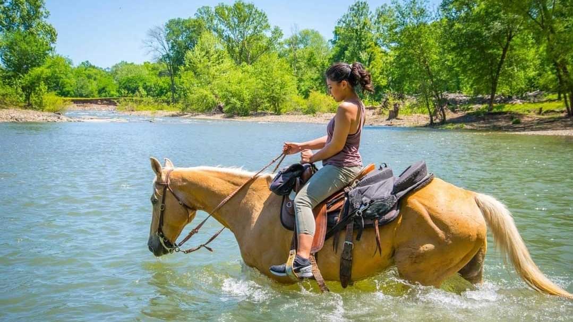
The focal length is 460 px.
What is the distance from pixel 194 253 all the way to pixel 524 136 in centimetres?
2572

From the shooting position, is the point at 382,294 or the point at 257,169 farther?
the point at 257,169

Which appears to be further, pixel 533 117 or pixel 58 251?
pixel 533 117

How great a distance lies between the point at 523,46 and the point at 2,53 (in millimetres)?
54893

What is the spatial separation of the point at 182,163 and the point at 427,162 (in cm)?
958

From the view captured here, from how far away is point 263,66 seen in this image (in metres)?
62.4

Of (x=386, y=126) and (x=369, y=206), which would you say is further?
(x=386, y=126)

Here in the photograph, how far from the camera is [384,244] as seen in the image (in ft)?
15.4

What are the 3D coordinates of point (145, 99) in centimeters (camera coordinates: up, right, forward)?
(1056, -2443, 7925)

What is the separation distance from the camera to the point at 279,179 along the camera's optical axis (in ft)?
16.6

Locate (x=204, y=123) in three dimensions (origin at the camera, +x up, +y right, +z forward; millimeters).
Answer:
(4085, -8861, 49656)

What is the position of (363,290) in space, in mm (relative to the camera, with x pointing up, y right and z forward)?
(-1584, 941, 5602)

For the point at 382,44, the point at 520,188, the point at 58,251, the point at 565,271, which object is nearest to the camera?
the point at 565,271

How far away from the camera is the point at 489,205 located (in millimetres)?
4598

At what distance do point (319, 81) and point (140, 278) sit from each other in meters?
72.7

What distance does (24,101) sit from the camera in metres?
52.0

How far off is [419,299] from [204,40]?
7432cm

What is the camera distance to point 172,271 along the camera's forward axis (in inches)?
279

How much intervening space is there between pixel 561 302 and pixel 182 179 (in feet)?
14.6

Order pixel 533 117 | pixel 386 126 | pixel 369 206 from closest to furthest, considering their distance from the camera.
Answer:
pixel 369 206, pixel 533 117, pixel 386 126

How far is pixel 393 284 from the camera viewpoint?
17.1 ft

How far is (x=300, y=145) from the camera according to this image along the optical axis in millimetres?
5316

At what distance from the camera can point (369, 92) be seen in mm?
4977
